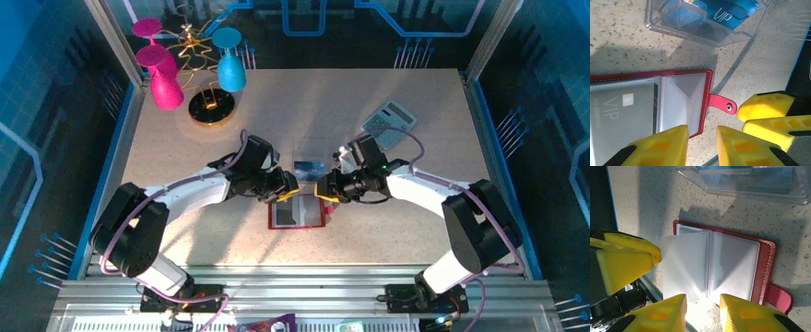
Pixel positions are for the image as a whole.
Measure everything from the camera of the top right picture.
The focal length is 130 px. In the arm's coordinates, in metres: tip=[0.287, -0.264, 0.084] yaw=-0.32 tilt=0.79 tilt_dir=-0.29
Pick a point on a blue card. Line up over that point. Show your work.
Blue card: at (728, 14)
Spot straight below the gripper: (658, 98)
Gap right in the image ≈ 0.072 m
Gap up in the image ≈ 0.075 m
Image right, in the arm's axes = (cos(yaw), sin(yaw)) = (cos(-0.32), sin(-0.32)) = (0.949, -0.315)
Image up, in the arm's axes = (-sin(yaw), cos(yaw)) = (0.315, 0.949)
Move = gap right * image right + gap up * image up = 0.072 * (0.949, -0.315) + 0.075 * (0.315, 0.949) = (0.092, 0.048) m
New position = tip + move = (0.287, -0.264) + (0.092, 0.048) = (0.379, -0.216) m
Length of the move = sqrt(0.092^2 + 0.048^2) = 0.104 m
Lined up before the move (within 0.02 m)? 0.104 >= 0.02, so no
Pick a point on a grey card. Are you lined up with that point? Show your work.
Grey card: at (616, 109)
Spot straight below the gripper: (658, 98)
Gap right in the image ≈ -0.037 m
Gap up in the image ≈ 0.006 m, after correcting for the viewing angle (in raw pixels, the point is below the landing spot)
Image right, in the arm's axes = (cos(yaw), sin(yaw)) = (cos(-0.32), sin(-0.32)) = (0.949, -0.315)
Image up, in the arm's axes = (-sin(yaw), cos(yaw)) = (0.315, 0.949)
Move = gap right * image right + gap up * image up = -0.037 * (0.949, -0.315) + 0.006 * (0.315, 0.949) = (-0.033, 0.017) m
New position = tip + move = (0.287, -0.264) + (-0.033, 0.017) = (0.254, -0.247) m
Length of the move = sqrt((-0.033)^2 + 0.017^2) = 0.037 m
Lined up (within 0.02 m)? 0.037 >= 0.02, so no
